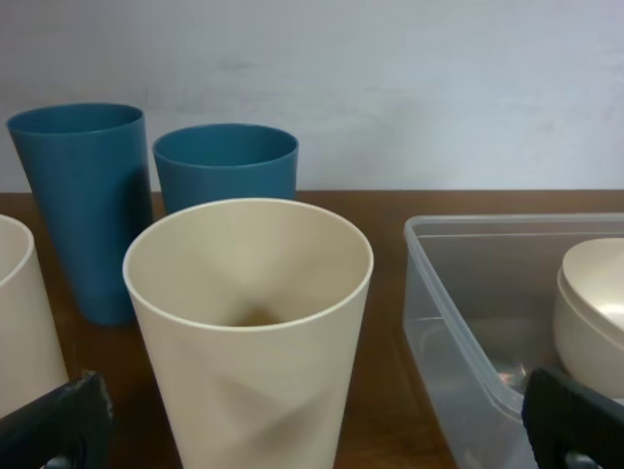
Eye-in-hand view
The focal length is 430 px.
Prompt: For the container at (485, 258) to end up at the blue cup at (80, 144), does it shift right or left?
Response: left

Prompt: Which way in the image, up or down, should the robot move the container at (485, 258) to put it at the blue cup?
Response: up

